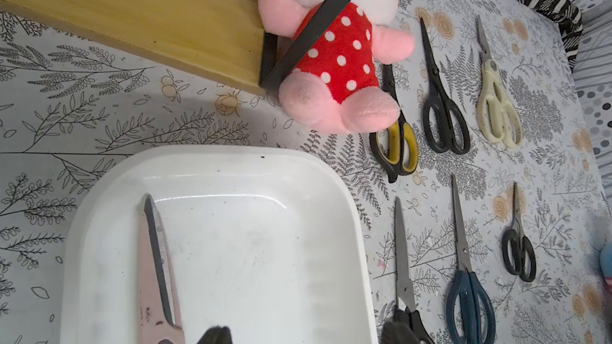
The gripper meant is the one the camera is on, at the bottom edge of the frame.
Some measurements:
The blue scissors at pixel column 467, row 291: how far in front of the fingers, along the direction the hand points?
181 millimeters.
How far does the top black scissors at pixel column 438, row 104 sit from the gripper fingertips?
360 millimeters.
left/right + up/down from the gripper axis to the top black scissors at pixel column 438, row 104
164 millimeters to the right and 44 millimeters down.
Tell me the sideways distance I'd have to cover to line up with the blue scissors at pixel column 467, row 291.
170 millimeters to the right.
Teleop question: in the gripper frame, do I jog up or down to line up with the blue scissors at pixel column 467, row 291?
Down.
